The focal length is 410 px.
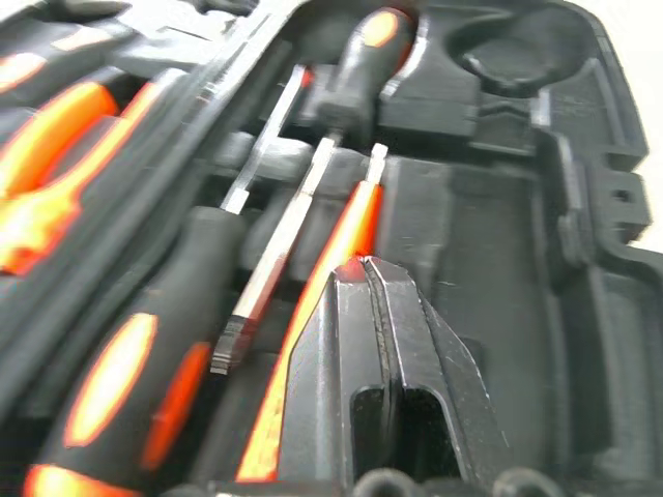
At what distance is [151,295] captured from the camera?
0.101 metres

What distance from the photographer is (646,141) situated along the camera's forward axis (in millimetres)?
119

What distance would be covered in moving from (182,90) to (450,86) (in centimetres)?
10.0

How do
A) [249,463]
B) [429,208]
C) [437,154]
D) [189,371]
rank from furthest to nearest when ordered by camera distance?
[437,154]
[429,208]
[189,371]
[249,463]

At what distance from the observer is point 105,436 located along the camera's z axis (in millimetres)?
82

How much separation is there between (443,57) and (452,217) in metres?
0.074

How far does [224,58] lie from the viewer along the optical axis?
6.57 inches

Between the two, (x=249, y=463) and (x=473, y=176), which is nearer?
(x=249, y=463)

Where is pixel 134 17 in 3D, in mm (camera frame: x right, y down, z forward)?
(-103, -122, 211)

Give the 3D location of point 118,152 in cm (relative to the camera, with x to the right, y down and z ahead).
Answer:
(-7.1, -3.2, 13.6)

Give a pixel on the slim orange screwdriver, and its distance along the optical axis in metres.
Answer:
(341, 243), 0.112 metres

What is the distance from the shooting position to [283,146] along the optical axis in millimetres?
139

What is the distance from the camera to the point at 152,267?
114 mm

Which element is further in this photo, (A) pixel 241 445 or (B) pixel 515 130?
(B) pixel 515 130

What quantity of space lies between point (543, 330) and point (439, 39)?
126 mm

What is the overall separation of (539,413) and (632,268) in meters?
0.041

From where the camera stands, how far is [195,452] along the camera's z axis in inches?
3.72

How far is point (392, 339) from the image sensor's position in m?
0.064
